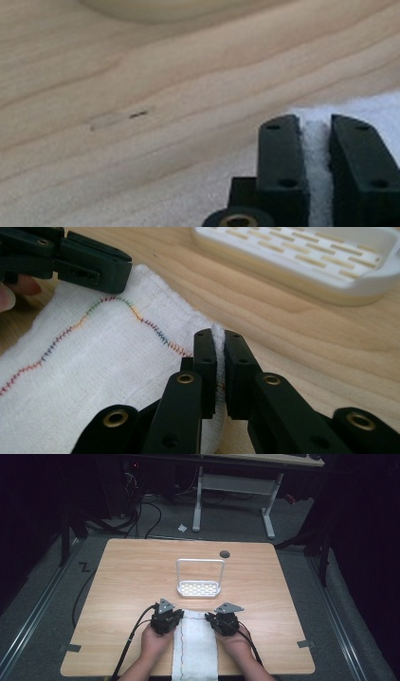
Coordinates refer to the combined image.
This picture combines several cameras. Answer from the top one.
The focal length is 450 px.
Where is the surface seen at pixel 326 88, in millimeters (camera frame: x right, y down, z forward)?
(42, -8, 146)

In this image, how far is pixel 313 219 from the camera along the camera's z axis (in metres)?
0.089

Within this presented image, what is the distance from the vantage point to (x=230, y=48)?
6.09 inches

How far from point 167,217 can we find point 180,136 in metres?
0.025

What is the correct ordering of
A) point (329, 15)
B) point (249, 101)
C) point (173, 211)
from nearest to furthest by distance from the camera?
point (173, 211), point (249, 101), point (329, 15)

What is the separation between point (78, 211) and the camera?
0.387ft

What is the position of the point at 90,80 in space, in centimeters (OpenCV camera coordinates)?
(-3.2, -1.0, 14.4)

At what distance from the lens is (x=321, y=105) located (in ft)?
0.457

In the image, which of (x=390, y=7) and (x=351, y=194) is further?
(x=390, y=7)

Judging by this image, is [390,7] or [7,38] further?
[390,7]

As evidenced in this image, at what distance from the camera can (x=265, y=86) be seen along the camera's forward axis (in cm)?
14.5

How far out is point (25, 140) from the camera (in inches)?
5.12

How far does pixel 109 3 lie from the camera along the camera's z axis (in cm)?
15.7

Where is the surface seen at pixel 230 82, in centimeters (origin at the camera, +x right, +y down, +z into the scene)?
(1.0, -1.0, 14.6)

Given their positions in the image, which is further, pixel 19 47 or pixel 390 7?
pixel 390 7

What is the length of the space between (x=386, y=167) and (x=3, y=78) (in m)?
0.113

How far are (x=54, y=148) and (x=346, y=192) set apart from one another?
0.267 feet

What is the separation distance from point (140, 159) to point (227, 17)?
0.065 metres

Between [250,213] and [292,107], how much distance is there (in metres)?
0.074

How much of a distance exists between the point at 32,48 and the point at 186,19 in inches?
1.97

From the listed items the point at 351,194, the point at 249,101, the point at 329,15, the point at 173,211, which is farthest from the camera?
the point at 329,15

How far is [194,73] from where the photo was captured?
147mm

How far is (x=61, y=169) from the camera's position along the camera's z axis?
12.5 centimetres
